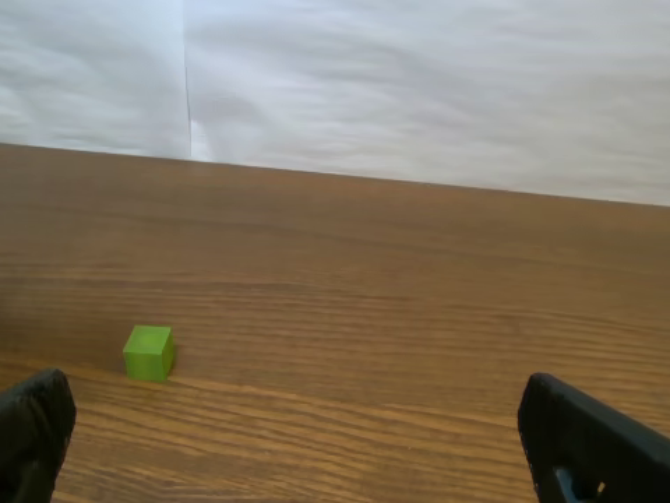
I need to know if pixel 49,405 is closer than 4.4 centimetres to the camera. Answer: no
I need to know if pixel 337,37 is closer than 33 centimetres to the camera. Answer: no
I need to know if pixel 304,63 is closer than 30 centimetres to the camera. Answer: no
I need to know if pixel 225,425 is closer than 14 centimetres to the camera. Answer: no
I need to know if pixel 365,234 is closer than 100 centimetres to the camera. Answer: yes
I need to know if pixel 235,53 is closer than 42 centimetres to the camera. Answer: no
